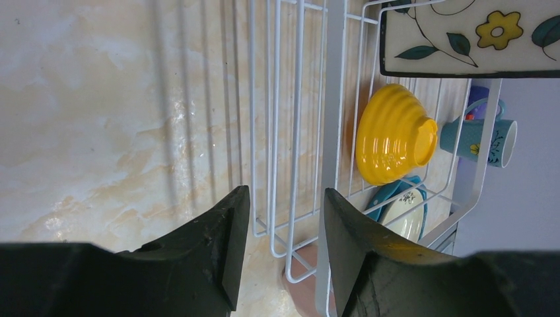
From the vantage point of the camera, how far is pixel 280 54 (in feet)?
0.830

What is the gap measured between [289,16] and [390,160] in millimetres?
177

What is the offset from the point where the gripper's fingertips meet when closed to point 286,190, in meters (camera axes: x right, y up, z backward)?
(0.002, -0.013, -0.144)

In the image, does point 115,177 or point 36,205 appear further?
point 115,177

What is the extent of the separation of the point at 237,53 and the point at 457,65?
210 mm

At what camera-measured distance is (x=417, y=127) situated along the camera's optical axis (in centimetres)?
30.0

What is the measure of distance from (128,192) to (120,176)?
0.013 metres

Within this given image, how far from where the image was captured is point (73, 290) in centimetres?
3.1

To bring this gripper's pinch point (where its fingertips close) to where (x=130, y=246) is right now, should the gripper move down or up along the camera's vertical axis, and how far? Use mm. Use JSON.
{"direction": "down", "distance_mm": 43}

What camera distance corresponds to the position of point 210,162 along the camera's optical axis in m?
0.229

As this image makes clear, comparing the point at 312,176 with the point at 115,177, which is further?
the point at 312,176

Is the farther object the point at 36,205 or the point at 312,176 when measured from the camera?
the point at 312,176

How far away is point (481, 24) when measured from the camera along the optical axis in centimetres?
25.5

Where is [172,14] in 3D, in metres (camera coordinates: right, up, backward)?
(-0.074, 0.095, -0.187)

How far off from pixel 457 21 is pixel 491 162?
32.1cm

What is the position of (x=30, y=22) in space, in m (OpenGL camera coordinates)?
(-0.129, 0.069, -0.144)

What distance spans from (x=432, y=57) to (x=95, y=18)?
28.5 centimetres

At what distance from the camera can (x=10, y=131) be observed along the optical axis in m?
0.147

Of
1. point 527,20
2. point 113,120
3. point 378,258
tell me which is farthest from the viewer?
point 527,20

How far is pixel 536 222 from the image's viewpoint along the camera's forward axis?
61.4cm

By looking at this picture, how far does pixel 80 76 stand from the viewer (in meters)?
0.162

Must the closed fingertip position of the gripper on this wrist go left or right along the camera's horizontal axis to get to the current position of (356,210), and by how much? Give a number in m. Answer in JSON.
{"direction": "right", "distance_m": 0.027}

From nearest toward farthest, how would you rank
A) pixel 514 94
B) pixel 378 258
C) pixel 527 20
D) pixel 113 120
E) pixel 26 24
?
pixel 378 258, pixel 26 24, pixel 113 120, pixel 527 20, pixel 514 94

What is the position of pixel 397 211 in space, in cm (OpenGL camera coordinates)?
(17.6, -8.2, -44.1)

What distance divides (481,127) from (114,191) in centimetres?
54.9

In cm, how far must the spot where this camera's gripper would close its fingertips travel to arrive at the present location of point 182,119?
10.5

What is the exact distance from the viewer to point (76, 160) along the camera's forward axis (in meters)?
0.169
